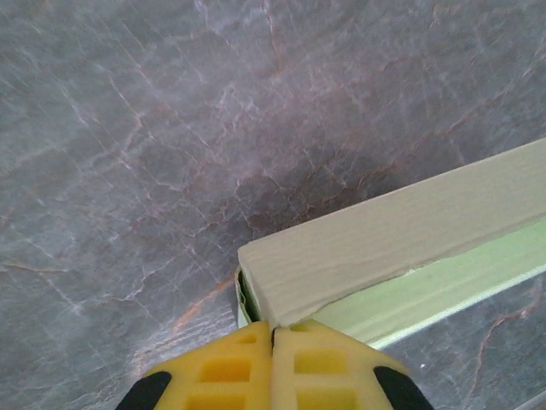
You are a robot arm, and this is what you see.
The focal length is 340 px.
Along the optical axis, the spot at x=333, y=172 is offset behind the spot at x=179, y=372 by 13.5cm.
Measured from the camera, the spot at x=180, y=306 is 18.2cm away.
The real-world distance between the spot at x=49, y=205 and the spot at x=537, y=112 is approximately 31.4cm.
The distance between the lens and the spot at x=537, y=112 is 23.8cm.
